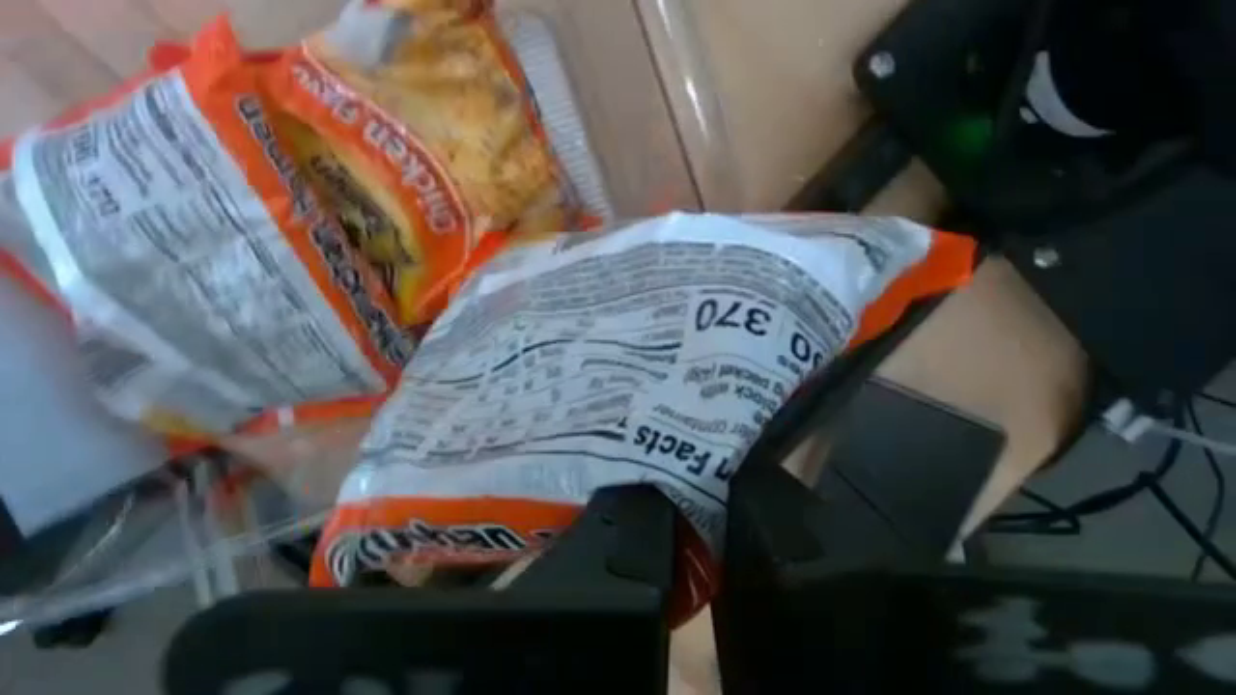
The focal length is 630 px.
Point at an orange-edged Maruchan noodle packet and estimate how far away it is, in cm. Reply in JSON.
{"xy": [221, 292], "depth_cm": 19.8}
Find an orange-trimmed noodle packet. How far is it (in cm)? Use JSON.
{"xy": [400, 93], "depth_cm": 19.1}
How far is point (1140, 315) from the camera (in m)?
0.277
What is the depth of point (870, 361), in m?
0.274
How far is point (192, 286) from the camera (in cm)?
19.5
